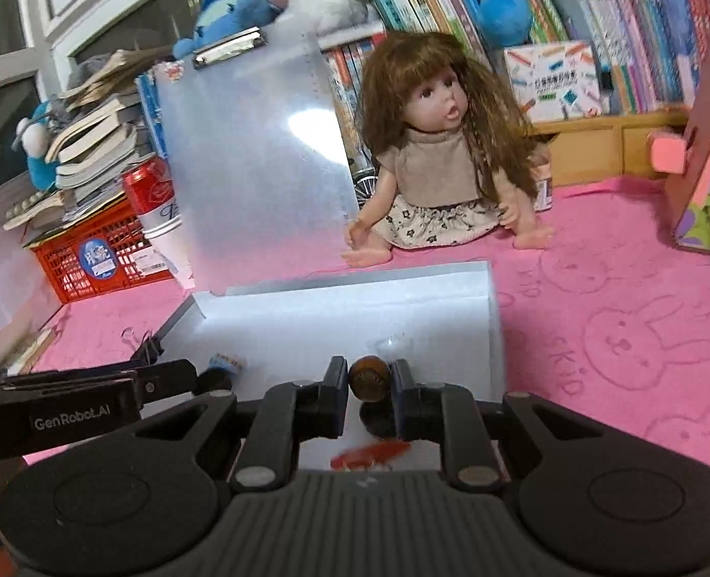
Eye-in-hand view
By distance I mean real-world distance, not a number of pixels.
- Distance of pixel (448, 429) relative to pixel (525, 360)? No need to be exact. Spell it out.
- Seven inches
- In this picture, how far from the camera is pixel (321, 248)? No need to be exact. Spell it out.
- Seventeen inches
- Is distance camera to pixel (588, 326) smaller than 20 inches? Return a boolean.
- True
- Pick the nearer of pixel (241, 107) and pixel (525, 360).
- Pixel (525, 360)
